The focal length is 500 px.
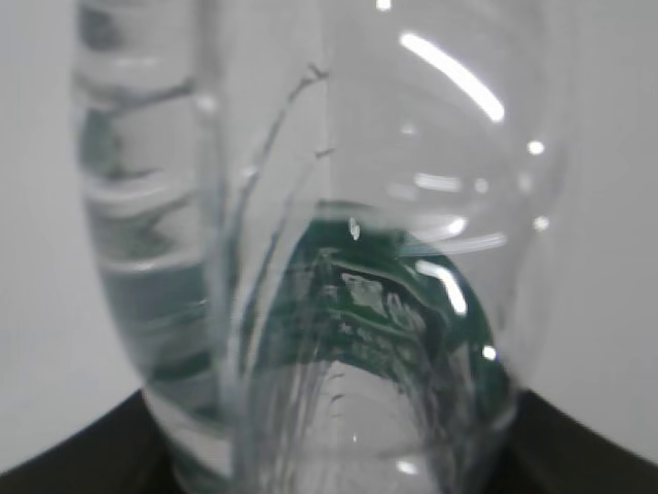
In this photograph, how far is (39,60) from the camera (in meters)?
0.266

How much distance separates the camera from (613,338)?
28.4 cm

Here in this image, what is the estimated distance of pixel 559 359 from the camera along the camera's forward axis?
0.284 metres

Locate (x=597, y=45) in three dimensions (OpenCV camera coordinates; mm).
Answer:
(158, -108, 301)

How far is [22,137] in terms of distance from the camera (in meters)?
0.257

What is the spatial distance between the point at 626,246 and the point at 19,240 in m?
0.327

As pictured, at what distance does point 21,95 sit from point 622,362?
0.348 m

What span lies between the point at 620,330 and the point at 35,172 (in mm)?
329

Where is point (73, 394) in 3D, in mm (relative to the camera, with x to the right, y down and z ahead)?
(-156, 101, 308)

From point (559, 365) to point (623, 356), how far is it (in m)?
0.035

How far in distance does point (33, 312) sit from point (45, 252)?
0.106 ft

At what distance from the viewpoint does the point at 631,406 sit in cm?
27.7

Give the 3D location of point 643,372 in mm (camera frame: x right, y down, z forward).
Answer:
(172, 79, 281)

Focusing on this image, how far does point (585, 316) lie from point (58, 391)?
30.4 cm

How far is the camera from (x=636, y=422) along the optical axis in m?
0.276

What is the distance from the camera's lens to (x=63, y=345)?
0.297 meters

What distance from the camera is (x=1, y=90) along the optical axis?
0.241 metres

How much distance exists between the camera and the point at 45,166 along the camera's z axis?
0.902 ft
